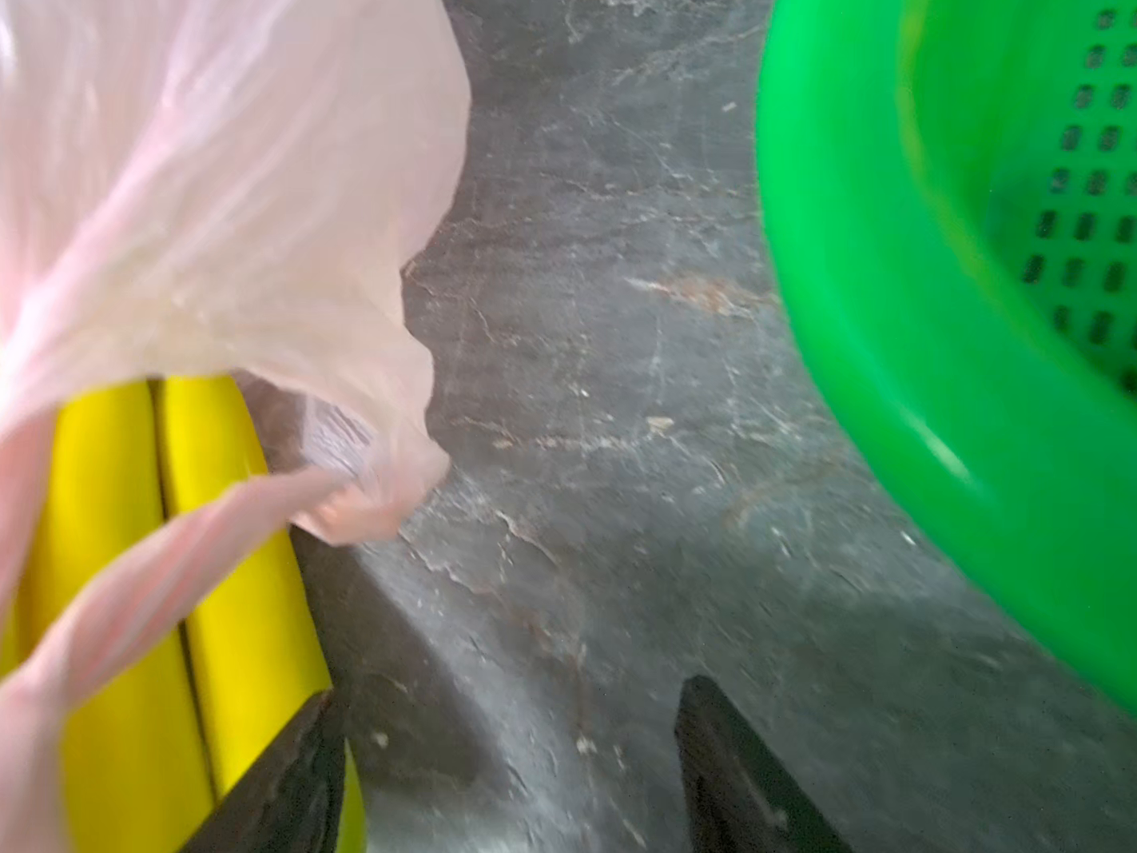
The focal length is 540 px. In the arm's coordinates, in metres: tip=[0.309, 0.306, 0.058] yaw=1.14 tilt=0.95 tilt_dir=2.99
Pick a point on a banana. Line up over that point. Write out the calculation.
Banana: at (257, 659)
Going straight down, the gripper lands at: (574, 725)
Gap right in the picture ≈ -0.071 m
Gap up in the picture ≈ 0.014 m
Picture right, in the arm's axes = (cos(yaw), sin(yaw)) = (cos(1.14), sin(1.14)) = (0.418, 0.909)
Picture up, in the arm's axes = (-sin(yaw), cos(yaw)) = (-0.909, 0.418)
Move = gap right * picture right + gap up * picture up = -0.071 * (0.418, 0.909) + 0.014 * (-0.909, 0.418) = (-0.042, -0.059) m
Goal = tip + move = (0.309, 0.306) + (-0.042, -0.059) = (0.267, 0.247) m
Distance to move = sqrt((-0.042)^2 + (-0.059)^2) = 0.072 m
Already lined up (within 0.02 m)? 0.072 >= 0.02, so no
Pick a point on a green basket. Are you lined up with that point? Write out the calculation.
Green basket: at (1019, 133)
Going straight down, the gripper lands at: (574, 725)
Gap right in the picture ≈ 0.125 m
Gap up in the picture ≈ 0.127 m
Picture right, in the arm's axes = (cos(yaw), sin(yaw)) = (cos(1.14), sin(1.14)) = (0.418, 0.909)
Picture up, in the arm's axes = (-sin(yaw), cos(yaw)) = (-0.909, 0.418)
Move = gap right * picture right + gap up * picture up = 0.125 * (0.418, 0.909) + 0.127 * (-0.909, 0.418) = (-0.063, 0.167) m
Goal = tip + move = (0.309, 0.306) + (-0.063, 0.167) = (0.246, 0.473) m
Distance to move = sqrt((-0.063)^2 + 0.167^2) = 0.178 m
Lined up (within 0.02 m)? 0.178 >= 0.02, so no
